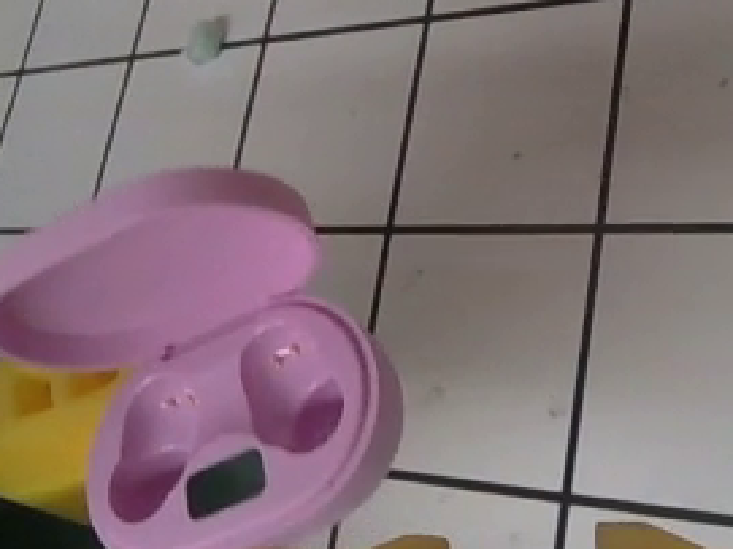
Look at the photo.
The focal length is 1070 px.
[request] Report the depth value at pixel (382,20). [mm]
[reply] 497
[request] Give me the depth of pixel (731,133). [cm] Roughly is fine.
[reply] 38
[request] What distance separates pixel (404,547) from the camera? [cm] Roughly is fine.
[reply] 9
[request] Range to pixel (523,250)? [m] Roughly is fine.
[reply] 0.42
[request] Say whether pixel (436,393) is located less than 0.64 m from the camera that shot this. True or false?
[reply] true
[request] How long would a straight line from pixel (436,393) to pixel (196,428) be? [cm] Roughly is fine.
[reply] 24
